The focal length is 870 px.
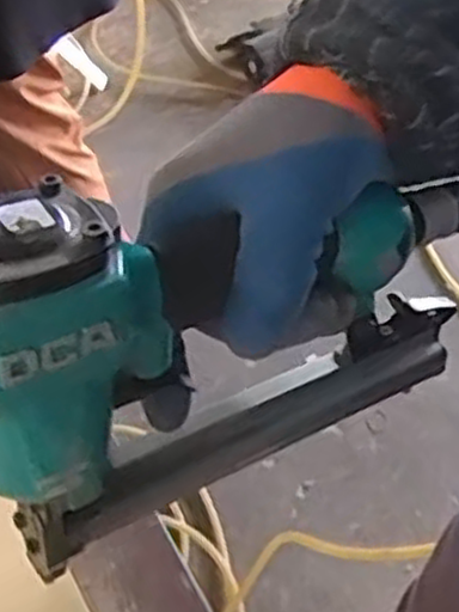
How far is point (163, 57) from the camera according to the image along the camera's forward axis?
217.6 cm

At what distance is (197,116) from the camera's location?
1.982m

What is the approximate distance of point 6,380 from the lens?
27.2 centimetres

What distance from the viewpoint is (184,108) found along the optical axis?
6.476 ft

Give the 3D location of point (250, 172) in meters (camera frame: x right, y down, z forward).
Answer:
(0.008, -0.051, 0.322)

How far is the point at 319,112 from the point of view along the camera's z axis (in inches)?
12.86

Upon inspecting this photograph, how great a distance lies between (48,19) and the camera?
1065mm

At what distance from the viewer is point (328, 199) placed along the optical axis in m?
0.313

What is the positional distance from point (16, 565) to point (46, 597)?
0.76 inches

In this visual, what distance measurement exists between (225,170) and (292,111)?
0.036m

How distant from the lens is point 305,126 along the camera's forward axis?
32.4 cm

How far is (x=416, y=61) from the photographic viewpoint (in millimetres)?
331

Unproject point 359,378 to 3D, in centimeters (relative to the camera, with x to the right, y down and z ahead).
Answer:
(6.0, 3.1, 41.3)

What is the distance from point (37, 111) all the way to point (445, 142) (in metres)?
0.933

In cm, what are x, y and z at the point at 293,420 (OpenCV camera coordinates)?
(2.8, 4.8, 39.9)
